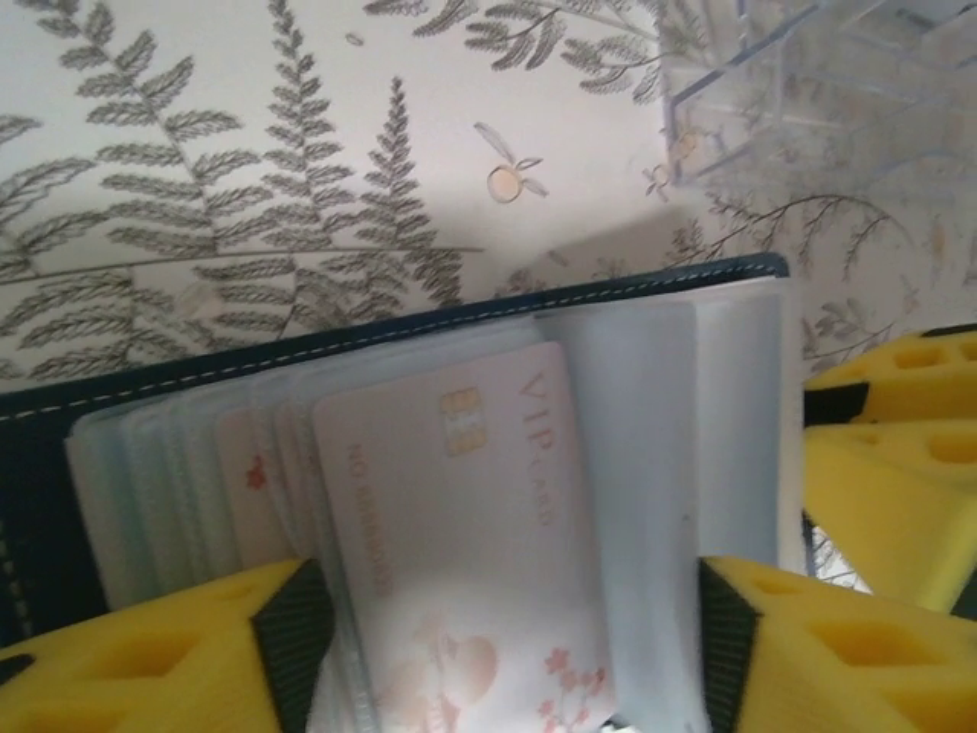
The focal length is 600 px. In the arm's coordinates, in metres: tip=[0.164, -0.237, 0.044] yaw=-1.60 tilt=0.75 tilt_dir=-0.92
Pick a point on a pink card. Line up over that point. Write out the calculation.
Pink card: pixel (460, 535)
Going straight down, the gripper lands at: (468, 567)
Offset right in the image ≈ -0.001 m
Offset up in the image ≈ 0.006 m
Image right, in the arm's axes = (cos(yaw), sin(yaw)) = (cos(-1.60), sin(-1.60)) = (-0.029, -1.000)
Image up, in the arm's axes = (-sin(yaw), cos(yaw)) = (1.000, -0.029)
Move = offset right × image right + offset up × image up = -0.001 × (-0.029, -1.000) + 0.006 × (1.000, -0.029) = (0.006, 0.001) m
Goal = tip + move = (0.164, -0.237) + (0.006, 0.001) = (0.170, -0.236) m
Length of the move = √(0.006² + 0.001²) = 0.006 m
Lined up before the move (within 0.02 m)? 0.006 < 0.02, so yes
